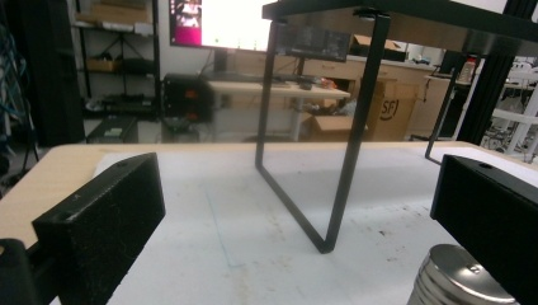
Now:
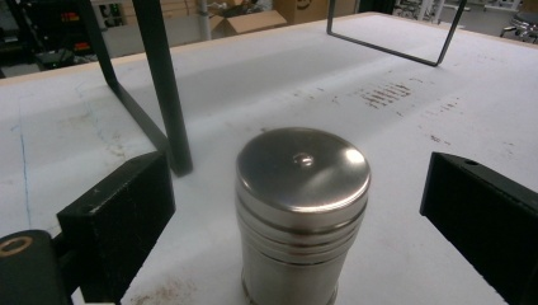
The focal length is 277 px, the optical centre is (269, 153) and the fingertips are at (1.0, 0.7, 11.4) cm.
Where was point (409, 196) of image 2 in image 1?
out of view
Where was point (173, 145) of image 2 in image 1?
[330, 229]
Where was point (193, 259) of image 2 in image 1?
out of view
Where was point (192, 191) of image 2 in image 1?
[334, 267]
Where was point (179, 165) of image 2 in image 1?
[323, 244]
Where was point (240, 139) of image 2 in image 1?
[364, 235]
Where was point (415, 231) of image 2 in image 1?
out of view
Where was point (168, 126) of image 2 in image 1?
[333, 215]
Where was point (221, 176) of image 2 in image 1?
[354, 261]
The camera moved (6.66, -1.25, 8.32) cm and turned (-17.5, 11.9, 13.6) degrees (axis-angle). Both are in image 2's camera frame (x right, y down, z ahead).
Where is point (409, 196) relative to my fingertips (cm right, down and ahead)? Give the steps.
In image 1: out of view, so can't triangulate
Estimated depth ~ 17.9 cm
Right of the camera = (x - centre x) * depth / focal length = (409 - 269) * 17.9 / 277 = 9.0 cm
Down from the camera = (y - centre y) * depth / focal length = (196 - 153) * 17.9 / 277 = 2.8 cm
From the fingertips = (right, down, depth) - fingertips = (9.0, 2.8, 17.9) - (1.0, 0.7, 11.4) = (8.0, 2.1, 6.5) cm
Between the fingers? no
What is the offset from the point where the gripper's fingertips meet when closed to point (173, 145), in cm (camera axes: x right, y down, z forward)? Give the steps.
In image 1: (330, 229)
Lens distortion: small
Corrected for the turn = (330, 229) rotated by (17.5, -11.9, -13.6) degrees = (276, 133)
Shift in x = 276 - 173 = 103 px
Pixels from centre = 276 - 269 = 7 px
Depth = (focal length * move right - pixels from centre * move ahead) / shift = (277 * 6.66 - 7 * 8.32) / 103 = (1844.82 - 58.24) / 103 = 1786.58 / 103 = 17.3 cm
Right of the camera = (x - centre x) * depth / focal length = (173 - 269) * 17.3 / 277 = -6.0 cm
Down from the camera = (y - centre y) * depth / focal length = (145 - 153) * 17.3 / 277 = -0.5 cm
From the fingertips = (right, down, depth) - fingertips = (-6.0, -0.5, 17.3) - (1.0, 0.7, 11.4) = (-7.0, -1.2, 5.9) cm
Between the fingers? no
